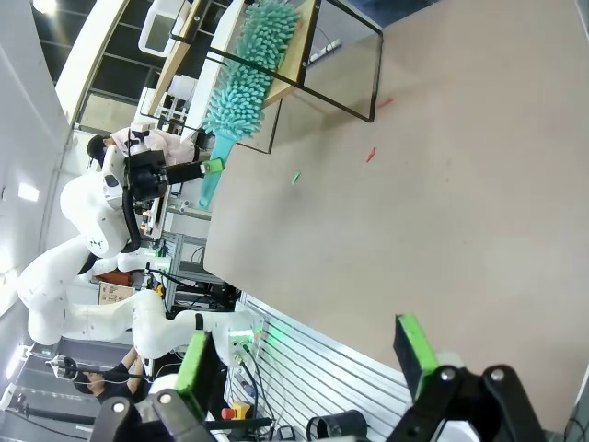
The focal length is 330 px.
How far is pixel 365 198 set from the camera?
1.742ft

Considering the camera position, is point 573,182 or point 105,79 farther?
point 105,79

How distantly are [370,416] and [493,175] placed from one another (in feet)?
1.700

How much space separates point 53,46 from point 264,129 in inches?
235.98

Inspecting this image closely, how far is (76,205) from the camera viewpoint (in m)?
0.554

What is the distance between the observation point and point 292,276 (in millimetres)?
680

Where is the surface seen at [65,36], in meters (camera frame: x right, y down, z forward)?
(-4.090, -3.416, 4.163)

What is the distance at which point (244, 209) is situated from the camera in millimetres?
967

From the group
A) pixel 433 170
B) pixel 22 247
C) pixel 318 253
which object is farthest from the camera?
pixel 22 247

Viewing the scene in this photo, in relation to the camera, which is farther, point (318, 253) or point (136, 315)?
point (136, 315)

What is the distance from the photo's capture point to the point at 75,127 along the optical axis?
15.983 feet

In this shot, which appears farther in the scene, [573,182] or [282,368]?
[282,368]

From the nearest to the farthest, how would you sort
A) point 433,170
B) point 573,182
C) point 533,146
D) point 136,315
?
point 573,182
point 533,146
point 433,170
point 136,315

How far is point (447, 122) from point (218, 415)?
114.5 centimetres

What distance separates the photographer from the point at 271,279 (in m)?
0.754

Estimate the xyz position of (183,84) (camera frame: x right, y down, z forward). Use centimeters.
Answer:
(-148.7, -191.7, 397.4)

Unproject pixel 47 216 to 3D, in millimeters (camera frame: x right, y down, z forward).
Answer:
(-4249, -190, 4570)

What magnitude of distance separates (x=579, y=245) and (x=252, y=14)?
598mm

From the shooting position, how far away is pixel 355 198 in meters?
0.554

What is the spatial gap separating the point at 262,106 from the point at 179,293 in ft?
7.861

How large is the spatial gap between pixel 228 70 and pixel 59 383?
15.975 ft

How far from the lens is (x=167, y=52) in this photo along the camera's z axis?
22.14 inches

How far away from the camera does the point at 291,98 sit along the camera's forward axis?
33.02 inches
